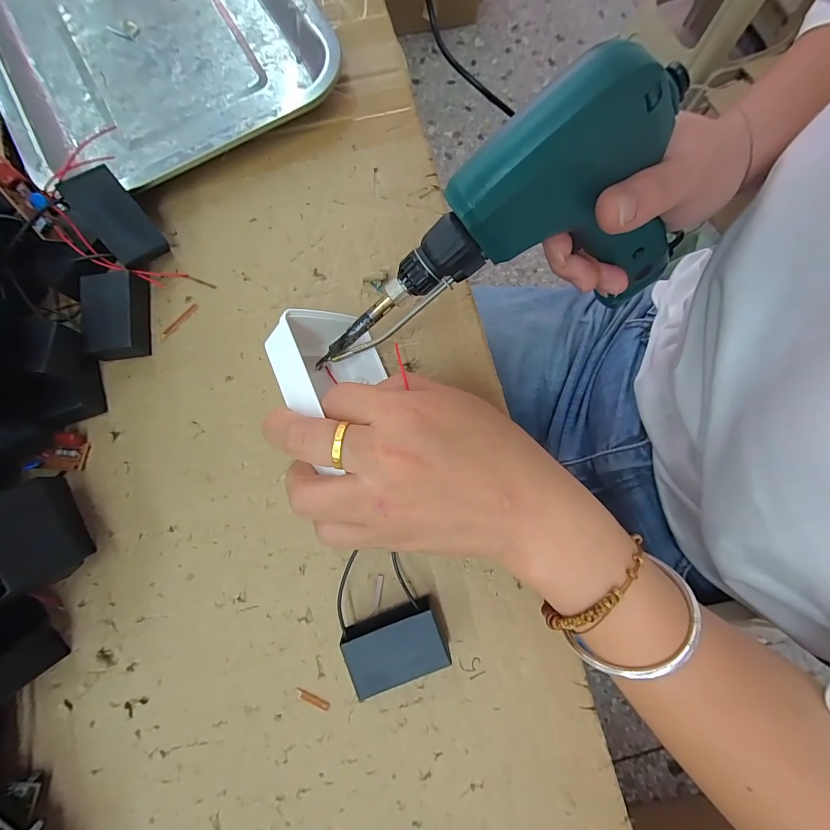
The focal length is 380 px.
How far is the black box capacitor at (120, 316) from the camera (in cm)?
22.4
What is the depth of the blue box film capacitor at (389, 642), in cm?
18.8
